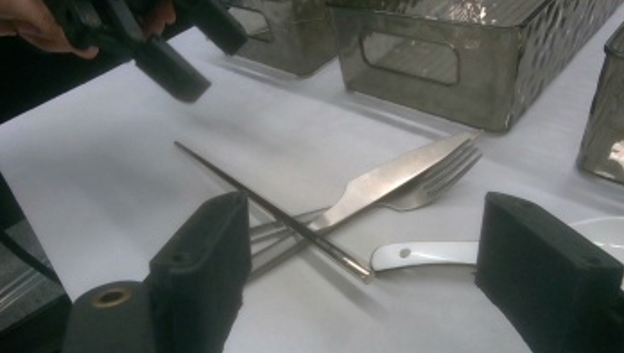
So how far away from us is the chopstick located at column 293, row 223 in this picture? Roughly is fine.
25 centimeters.
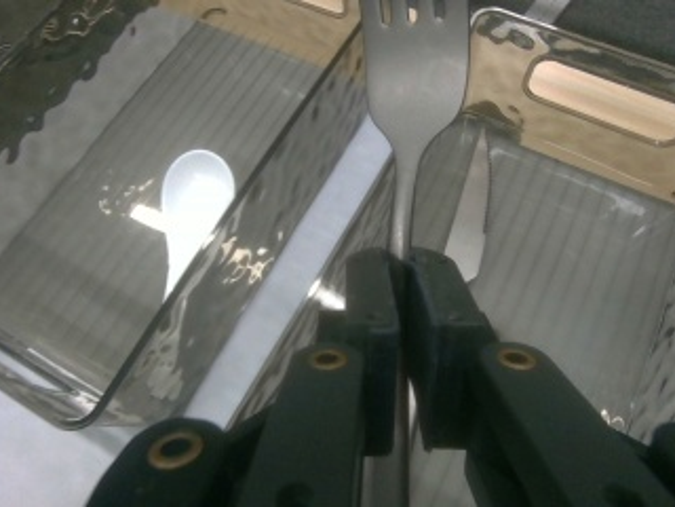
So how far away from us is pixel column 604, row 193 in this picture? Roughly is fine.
26 centimeters.
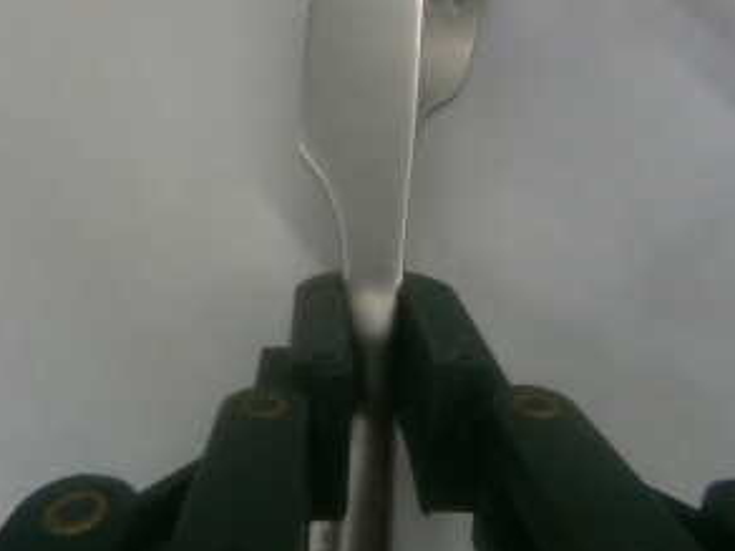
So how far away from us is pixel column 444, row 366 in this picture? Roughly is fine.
7 centimeters.
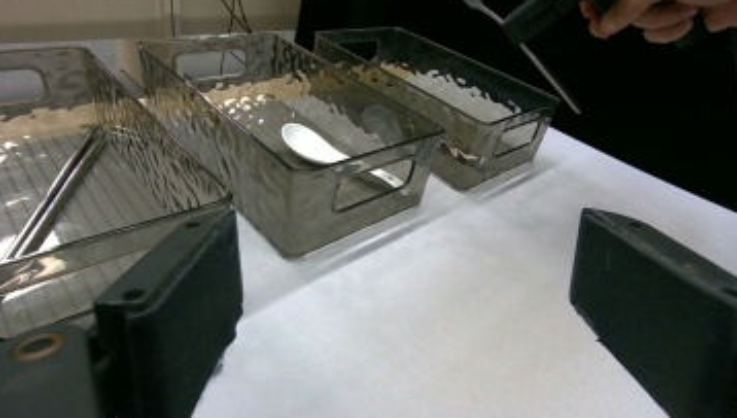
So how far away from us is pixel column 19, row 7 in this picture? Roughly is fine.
122 centimeters.
